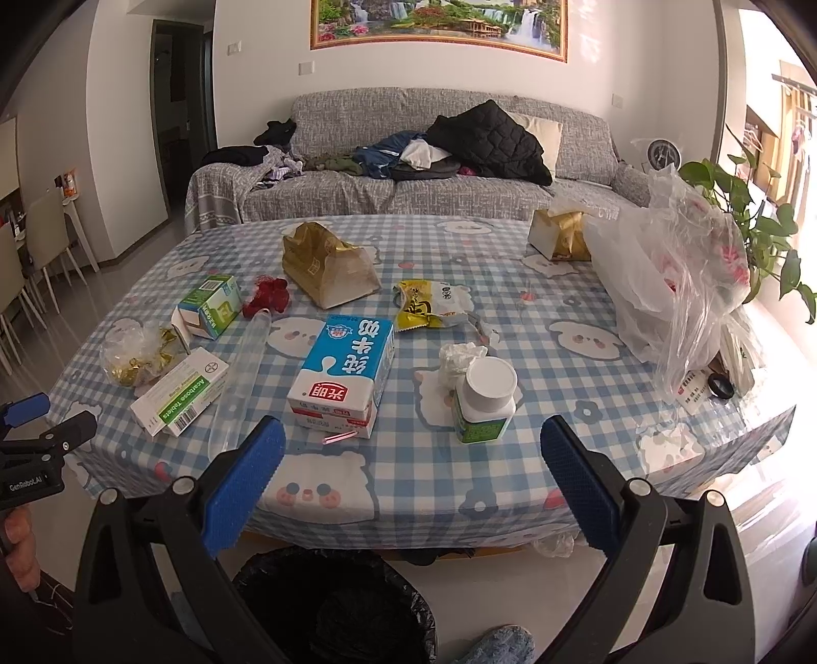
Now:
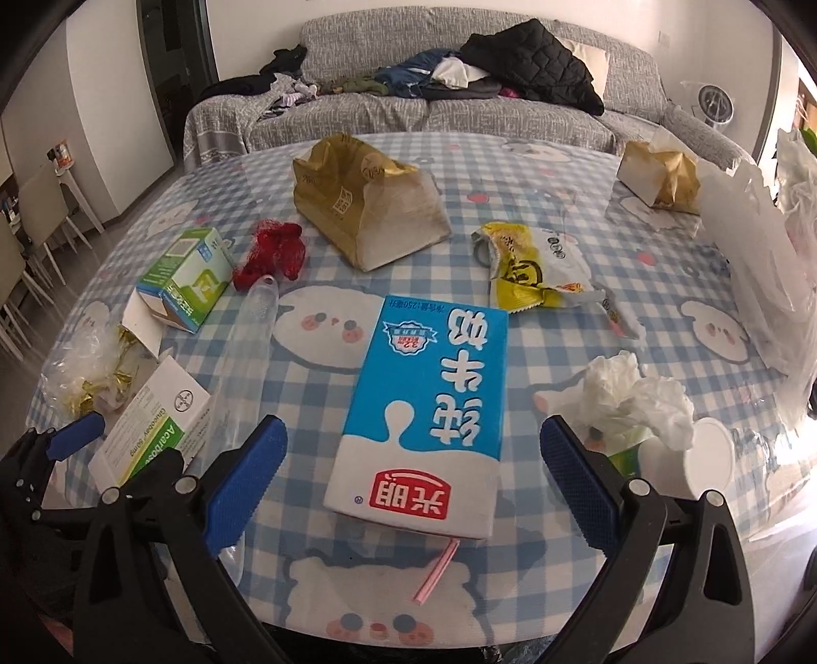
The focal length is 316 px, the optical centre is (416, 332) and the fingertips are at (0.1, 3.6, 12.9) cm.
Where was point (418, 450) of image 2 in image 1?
[335, 375]
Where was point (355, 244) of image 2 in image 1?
[318, 292]
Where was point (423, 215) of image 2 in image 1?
[360, 275]
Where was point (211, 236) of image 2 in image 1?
[231, 281]
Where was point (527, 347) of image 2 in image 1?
[415, 348]
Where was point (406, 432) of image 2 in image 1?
[330, 368]
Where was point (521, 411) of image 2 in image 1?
[405, 380]
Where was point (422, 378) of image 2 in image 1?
[342, 348]
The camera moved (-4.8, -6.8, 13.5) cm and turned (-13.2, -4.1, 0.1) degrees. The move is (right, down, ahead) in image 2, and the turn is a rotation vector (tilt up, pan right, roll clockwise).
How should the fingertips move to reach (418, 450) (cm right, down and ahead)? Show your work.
Same point in image 1: (335, 375)
Lens distortion: small
With the camera's turn undone = (335, 375) rotated by (13.2, 4.1, -0.1) degrees = (359, 302)
Shift in y = 302 - 450 = -148 px
Pixels from centre = 302 - 332 = -30 px
Depth = (focal length * move down - pixels from centre * move ahead) / shift = (316 * (-6.8) - (-30) * 13.5) / (-148) = (-2148.8 - (-405)) / (-148) = -1743.8 / (-148) = 11.8 cm
Right of the camera ~ 0.1 cm
Down from the camera ~ 4.6 cm
Offset = (right, down, depth) - fingertips = (0.1, 4.6, 11.8) - (0.1, 3.6, 12.9) = (0.0, 1.0, -1.1) cm
Between the fingers? yes
